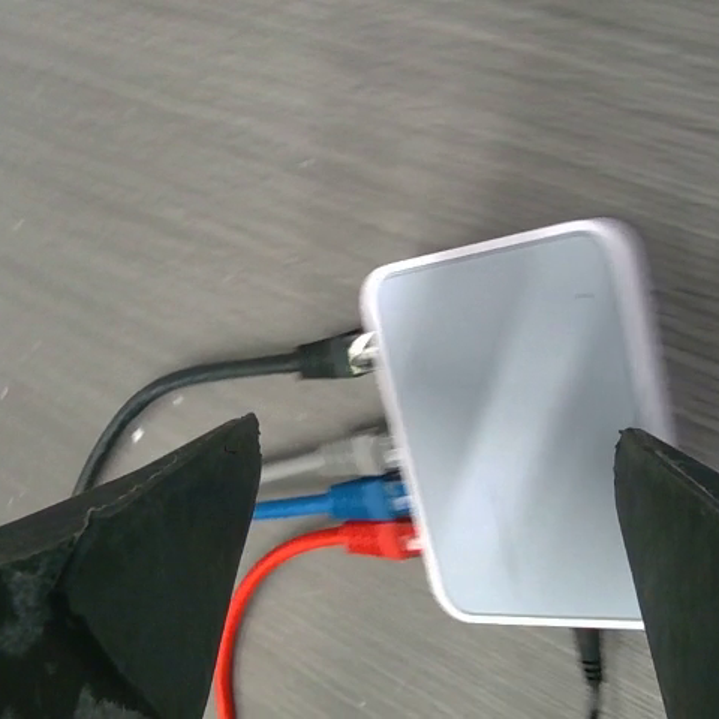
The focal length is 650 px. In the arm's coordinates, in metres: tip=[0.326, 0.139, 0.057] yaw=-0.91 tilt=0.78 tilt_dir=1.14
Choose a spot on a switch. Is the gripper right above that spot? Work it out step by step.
Switch: pixel (516, 420)
Where the gripper would land: (466, 410)
Error right in the image ≈ 0.013 m
Error up in the image ≈ -0.001 m
Image right, in the arm's axes = (cos(yaw), sin(yaw)) = (cos(-0.91), sin(-0.91)) = (0.614, -0.790)
Image up, in the arm's axes = (-sin(yaw), cos(yaw)) = (0.790, 0.614)
Move = error right × image right + error up × image up = 0.013 × (0.614, -0.790) + (-0.001) × (0.790, 0.614) = (0.007, -0.011) m
New position = tip + move = (0.326, 0.139) + (0.007, -0.011) = (0.333, 0.128) m
Length of the move = √(0.007² + (-0.011)²) = 0.013 m
Lined up (within 0.02 m)? 0.013 < 0.02, so yes
